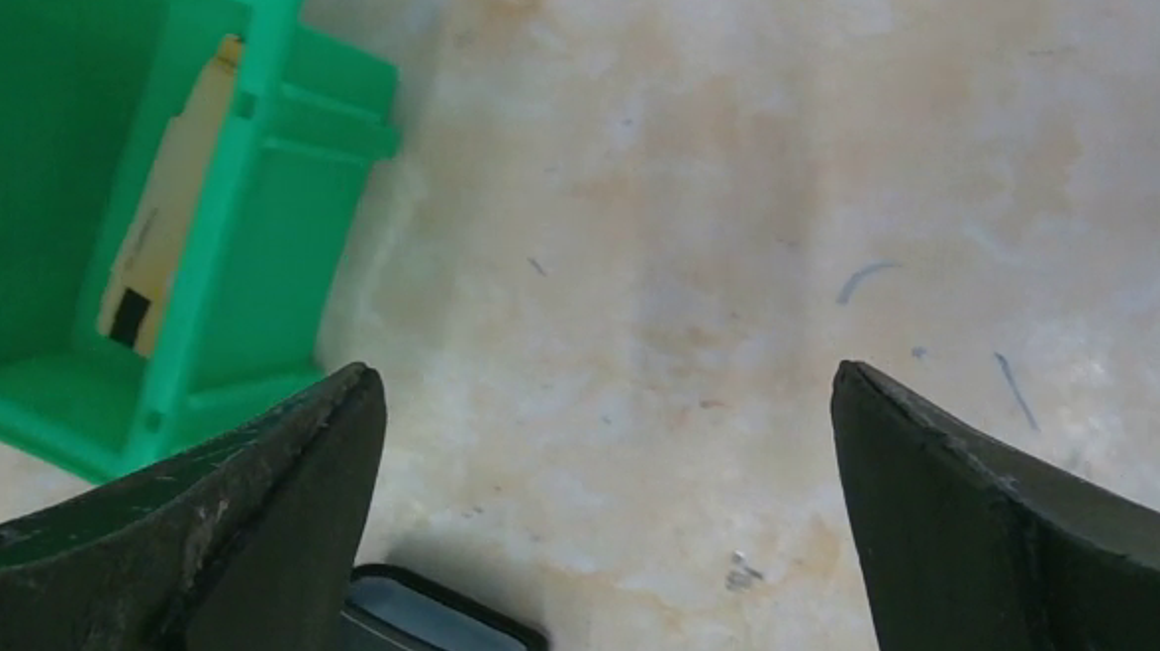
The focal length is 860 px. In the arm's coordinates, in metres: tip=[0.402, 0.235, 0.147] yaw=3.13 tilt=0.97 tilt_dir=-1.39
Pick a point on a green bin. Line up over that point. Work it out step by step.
Green bin: at (78, 16)
Spot straight below the gripper: (716, 354)
Offset right in the picture ~ -0.210 m
Offset up in the picture ~ 0.112 m
Picture right, in the arm's axes = (cos(yaw), sin(yaw)) = (cos(3.13), sin(3.13)) = (-1.000, 0.012)
Picture up, in the arm's axes = (-sin(yaw), cos(yaw)) = (-0.012, -1.000)
Move = offset right * picture right + offset up * picture up = -0.210 * (-1.000, 0.012) + 0.112 * (-0.012, -1.000) = (0.209, -0.115) m
Target = tip + move = (0.402, 0.235) + (0.209, -0.115) = (0.611, 0.120) m
Distance to move = sqrt(0.209**2 + (-0.115)**2) = 0.239 m
Lined up to begin with (within 0.02 m)? 0.239 >= 0.02, so no
